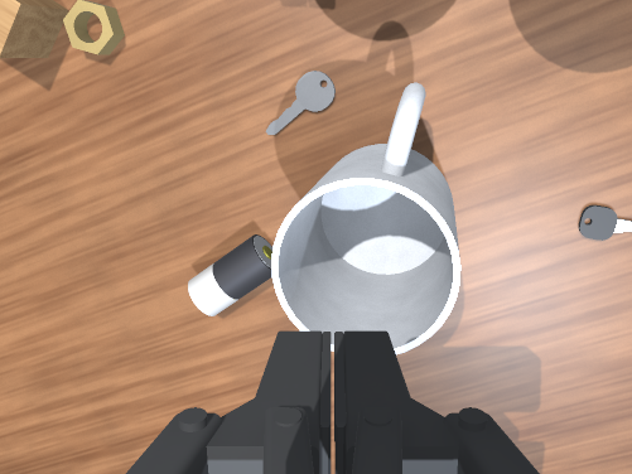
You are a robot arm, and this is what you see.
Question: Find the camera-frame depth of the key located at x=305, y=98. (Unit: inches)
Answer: Roughly 13.6 in

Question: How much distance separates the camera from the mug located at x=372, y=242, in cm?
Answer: Roughly 36.0 cm

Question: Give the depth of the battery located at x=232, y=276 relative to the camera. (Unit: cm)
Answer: Roughly 35.7 cm

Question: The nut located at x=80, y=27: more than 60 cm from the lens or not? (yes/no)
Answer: No

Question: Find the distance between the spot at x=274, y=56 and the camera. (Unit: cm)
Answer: Roughly 34.6 cm

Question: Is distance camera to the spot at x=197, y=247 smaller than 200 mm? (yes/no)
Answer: No

